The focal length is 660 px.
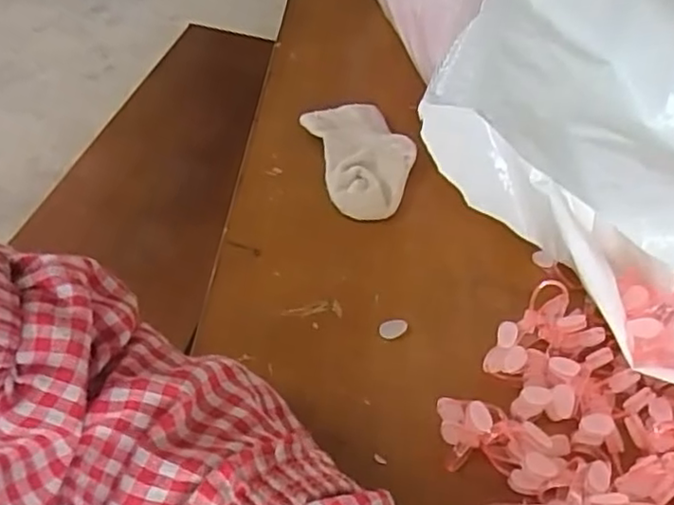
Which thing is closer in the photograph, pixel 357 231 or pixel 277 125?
pixel 357 231

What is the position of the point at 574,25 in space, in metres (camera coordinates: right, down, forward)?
(0.109, -0.104, 0.298)

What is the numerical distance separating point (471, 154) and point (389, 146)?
0.123 meters

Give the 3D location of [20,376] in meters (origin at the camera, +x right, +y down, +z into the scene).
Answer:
(-0.113, 0.045, 0.242)

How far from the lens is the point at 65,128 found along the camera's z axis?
1626 mm

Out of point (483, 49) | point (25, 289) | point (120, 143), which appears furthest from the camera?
point (120, 143)

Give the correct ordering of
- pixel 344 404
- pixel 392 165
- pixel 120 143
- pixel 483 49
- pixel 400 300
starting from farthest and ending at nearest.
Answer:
pixel 120 143 > pixel 392 165 > pixel 400 300 > pixel 344 404 > pixel 483 49

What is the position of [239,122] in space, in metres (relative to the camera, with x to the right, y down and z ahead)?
(-0.132, -0.176, 0.901)

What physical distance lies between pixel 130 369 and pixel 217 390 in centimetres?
3.6

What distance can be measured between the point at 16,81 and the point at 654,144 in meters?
1.698

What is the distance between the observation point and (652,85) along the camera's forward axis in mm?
289

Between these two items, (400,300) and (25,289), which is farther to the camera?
(400,300)

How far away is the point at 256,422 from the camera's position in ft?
0.869

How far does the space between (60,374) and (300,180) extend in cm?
25.9

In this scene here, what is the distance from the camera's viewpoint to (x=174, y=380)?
26.1cm

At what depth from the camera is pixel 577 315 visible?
38.0 centimetres

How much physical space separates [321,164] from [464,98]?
0.215 meters

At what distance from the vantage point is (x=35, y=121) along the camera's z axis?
1.638 m

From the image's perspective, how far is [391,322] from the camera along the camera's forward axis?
1.263 ft

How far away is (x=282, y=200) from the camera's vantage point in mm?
456

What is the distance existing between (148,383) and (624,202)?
8.26 inches

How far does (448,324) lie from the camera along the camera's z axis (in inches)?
15.38

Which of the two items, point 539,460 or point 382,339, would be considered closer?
point 539,460
